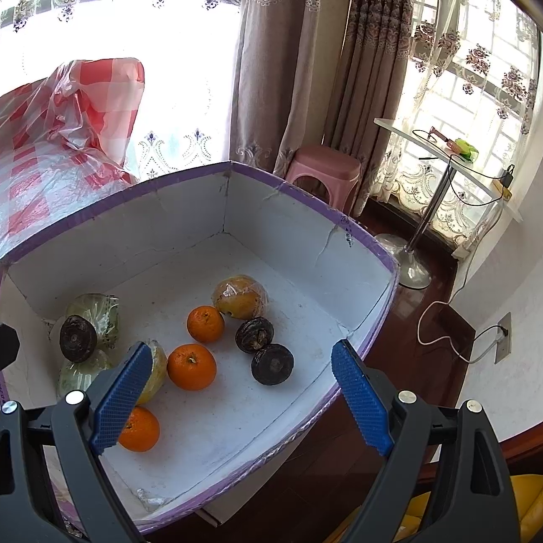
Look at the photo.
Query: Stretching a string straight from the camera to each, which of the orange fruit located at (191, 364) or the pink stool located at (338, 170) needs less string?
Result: the orange fruit
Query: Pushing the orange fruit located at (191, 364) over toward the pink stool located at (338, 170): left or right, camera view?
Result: right
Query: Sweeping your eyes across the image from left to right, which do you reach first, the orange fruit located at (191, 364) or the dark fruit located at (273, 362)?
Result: the orange fruit
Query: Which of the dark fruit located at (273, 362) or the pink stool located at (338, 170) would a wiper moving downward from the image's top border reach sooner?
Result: the pink stool
